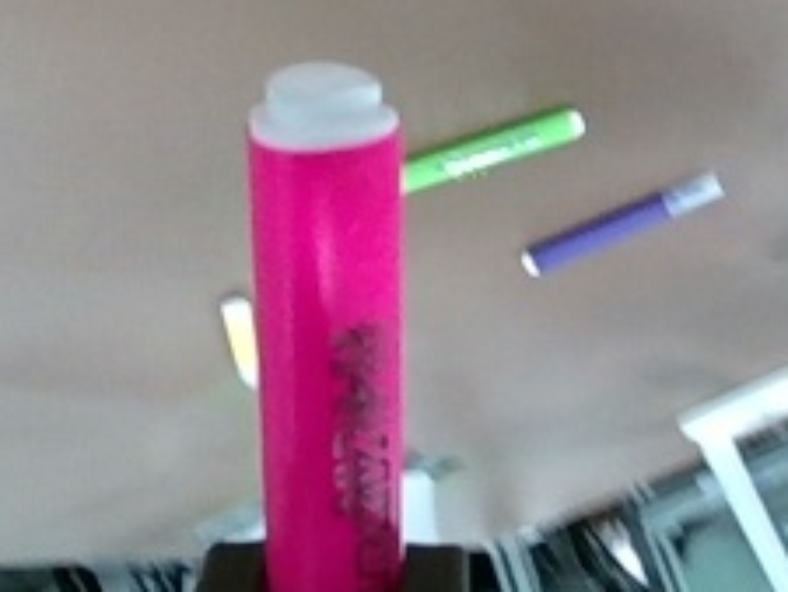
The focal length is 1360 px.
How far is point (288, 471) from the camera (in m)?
0.136
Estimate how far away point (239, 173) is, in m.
0.644
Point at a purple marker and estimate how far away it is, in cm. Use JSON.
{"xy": [698, 190], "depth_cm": 85.9}
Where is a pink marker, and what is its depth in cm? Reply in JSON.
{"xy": [323, 131], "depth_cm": 12.4}
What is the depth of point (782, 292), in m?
1.190
